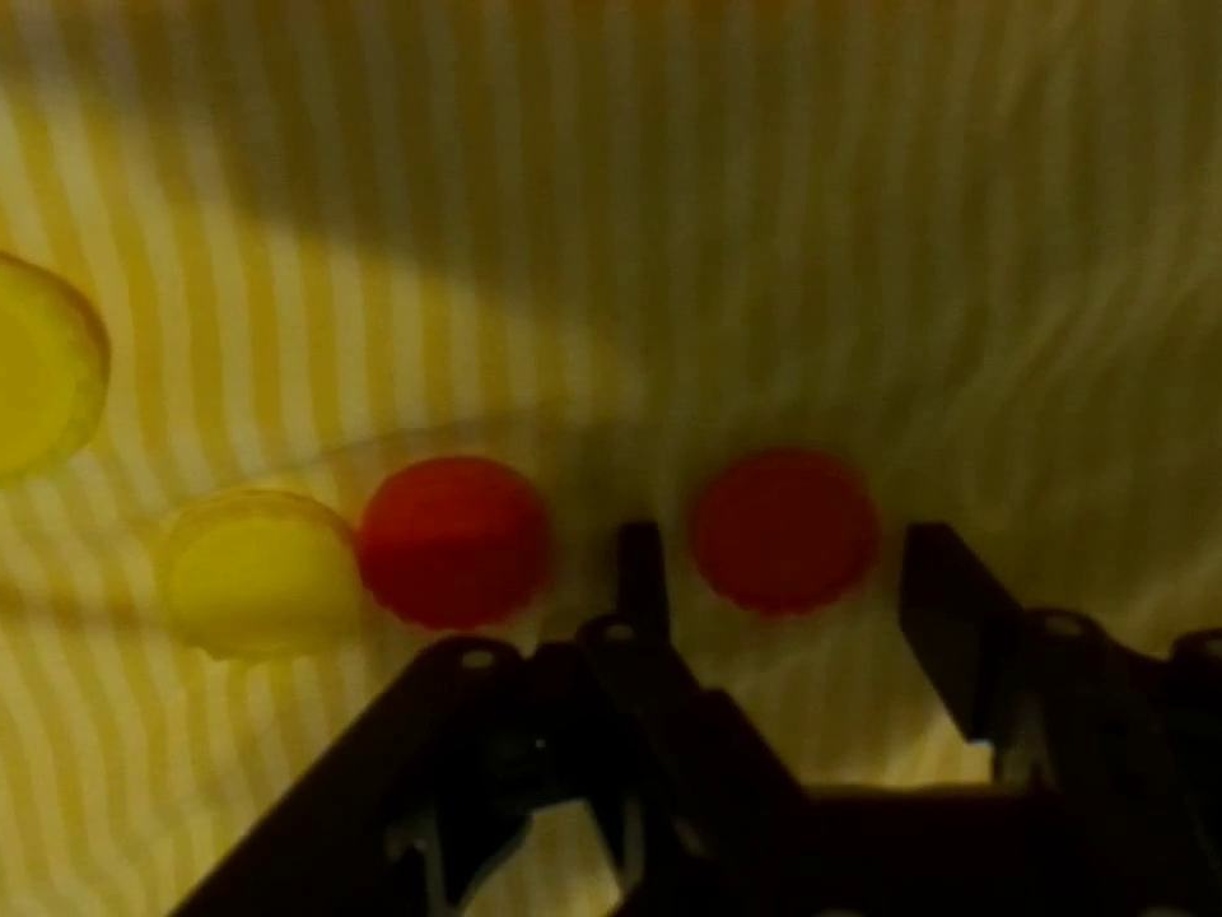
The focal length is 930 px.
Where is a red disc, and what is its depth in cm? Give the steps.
Pixel: (786, 533)
Edges: (700, 574), (865, 491)
Size in the image = √((865 - 700)² + (574 - 491)²) = 185 px
Physical size ≈ 3.0 cm
Depth = focal length · physical size / size in the image = 930 · 3.0 / 185 = 15.1 cm
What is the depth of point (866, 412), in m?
0.149
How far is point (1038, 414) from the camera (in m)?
0.150
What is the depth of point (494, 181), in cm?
13.2
